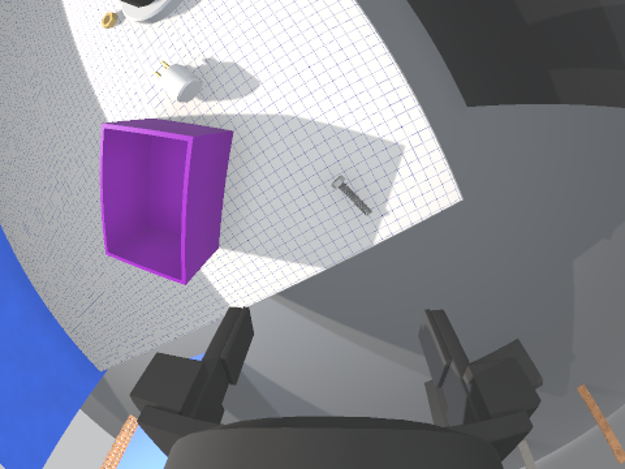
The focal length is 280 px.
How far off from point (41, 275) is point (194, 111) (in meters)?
0.530

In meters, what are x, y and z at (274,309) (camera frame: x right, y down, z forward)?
(-0.169, 0.322, 1.180)

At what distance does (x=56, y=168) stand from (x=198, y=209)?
0.315 m

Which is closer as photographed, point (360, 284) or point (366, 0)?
point (366, 0)

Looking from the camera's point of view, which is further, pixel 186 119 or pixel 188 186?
pixel 186 119

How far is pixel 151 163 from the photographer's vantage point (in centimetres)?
27.7

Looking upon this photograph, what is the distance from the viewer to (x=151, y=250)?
0.865 ft

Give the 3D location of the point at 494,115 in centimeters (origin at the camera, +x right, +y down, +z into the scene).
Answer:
(62.0, -41.8, 76.9)

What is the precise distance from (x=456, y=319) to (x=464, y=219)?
1.584 ft

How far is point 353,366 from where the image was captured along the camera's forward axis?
1274mm

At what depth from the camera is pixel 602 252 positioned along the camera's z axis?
2.874 feet

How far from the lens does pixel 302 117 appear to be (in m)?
0.246

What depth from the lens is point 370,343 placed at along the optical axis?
47.25 inches

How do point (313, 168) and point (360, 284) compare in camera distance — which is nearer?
point (313, 168)

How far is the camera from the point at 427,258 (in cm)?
100.7

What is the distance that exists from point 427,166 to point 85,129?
0.423 metres

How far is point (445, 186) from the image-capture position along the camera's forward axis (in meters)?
0.254
